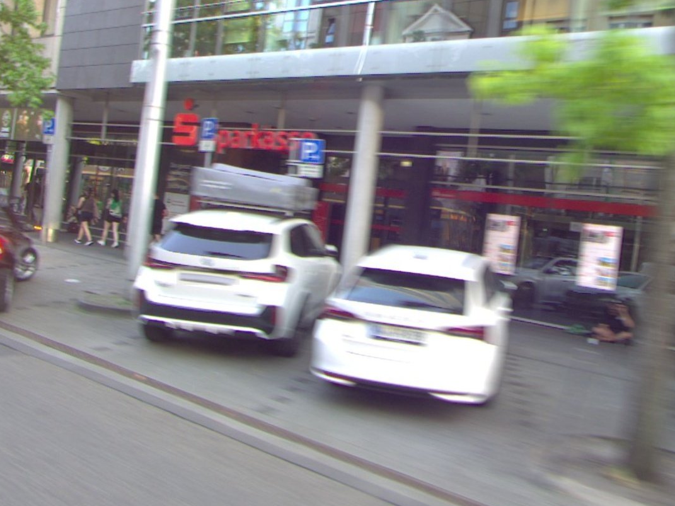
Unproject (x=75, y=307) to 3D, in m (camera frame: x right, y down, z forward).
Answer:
(-3.69, 0.74, 9.49)

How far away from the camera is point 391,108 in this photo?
1245cm

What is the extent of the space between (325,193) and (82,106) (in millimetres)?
7642

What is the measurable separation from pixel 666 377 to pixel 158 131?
25.3ft

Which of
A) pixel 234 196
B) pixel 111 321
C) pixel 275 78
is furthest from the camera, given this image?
pixel 275 78

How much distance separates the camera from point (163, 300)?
7004mm

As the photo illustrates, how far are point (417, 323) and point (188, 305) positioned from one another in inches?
108

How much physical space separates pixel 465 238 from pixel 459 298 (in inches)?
383

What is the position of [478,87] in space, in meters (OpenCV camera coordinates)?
(1.08, -1.22, 4.66)

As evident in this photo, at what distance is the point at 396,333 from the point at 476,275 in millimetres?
1141

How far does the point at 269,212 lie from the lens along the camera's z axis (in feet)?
26.1

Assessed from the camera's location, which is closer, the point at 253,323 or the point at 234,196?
the point at 253,323

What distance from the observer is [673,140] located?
173 inches

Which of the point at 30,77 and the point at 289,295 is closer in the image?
the point at 289,295

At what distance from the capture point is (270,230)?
717 centimetres

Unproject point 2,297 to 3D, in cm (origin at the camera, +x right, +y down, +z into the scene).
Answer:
(-411, 52, 838)

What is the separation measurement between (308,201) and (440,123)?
5661 mm

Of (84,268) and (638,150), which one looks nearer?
(638,150)

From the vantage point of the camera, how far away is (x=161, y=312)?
6.98 meters

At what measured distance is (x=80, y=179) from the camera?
23.8 m

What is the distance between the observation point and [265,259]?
6950mm

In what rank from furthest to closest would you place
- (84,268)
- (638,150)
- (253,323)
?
(84,268)
(253,323)
(638,150)

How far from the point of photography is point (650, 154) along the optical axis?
156 inches
